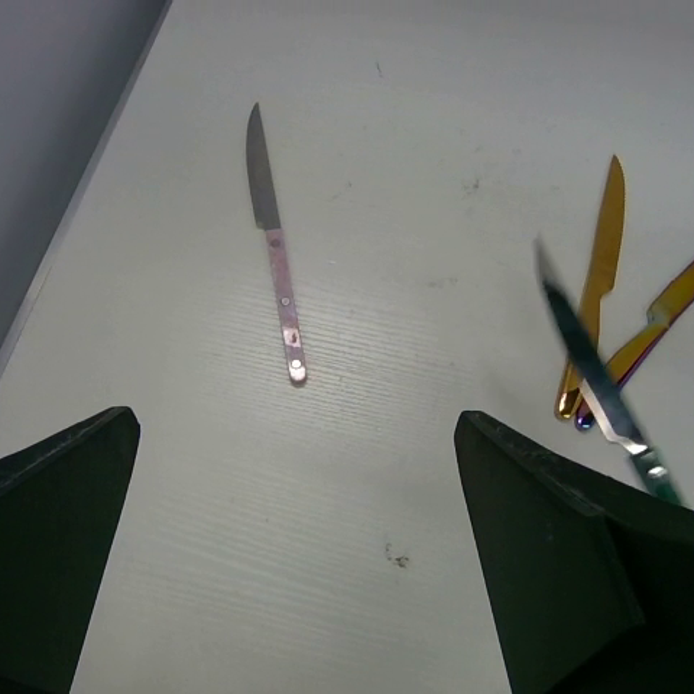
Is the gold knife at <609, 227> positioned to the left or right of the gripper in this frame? right
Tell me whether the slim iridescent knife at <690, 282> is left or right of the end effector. right
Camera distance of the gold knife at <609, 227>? 40.7 centimeters
